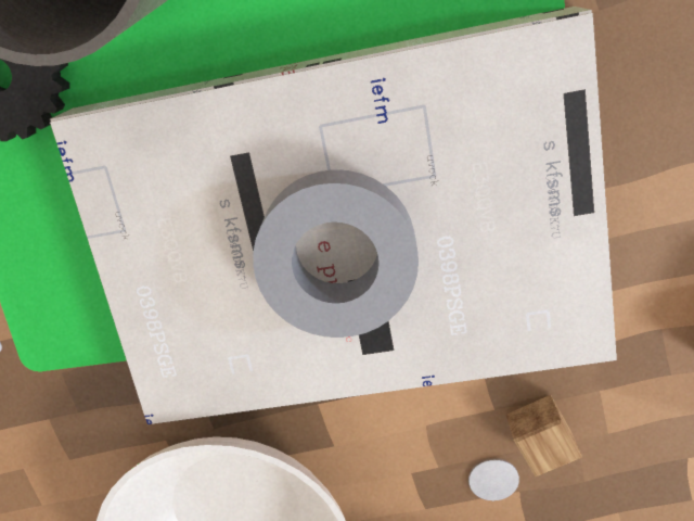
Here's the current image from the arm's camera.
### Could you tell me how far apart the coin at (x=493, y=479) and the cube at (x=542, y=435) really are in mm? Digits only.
45

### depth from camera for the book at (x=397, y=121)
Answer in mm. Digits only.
278

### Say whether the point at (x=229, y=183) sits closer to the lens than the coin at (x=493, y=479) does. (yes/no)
yes

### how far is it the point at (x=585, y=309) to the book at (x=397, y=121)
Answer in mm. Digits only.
106

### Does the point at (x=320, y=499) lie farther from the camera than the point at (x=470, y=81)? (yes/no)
yes

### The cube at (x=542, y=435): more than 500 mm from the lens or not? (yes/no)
no

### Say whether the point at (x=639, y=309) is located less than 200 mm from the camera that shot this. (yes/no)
no

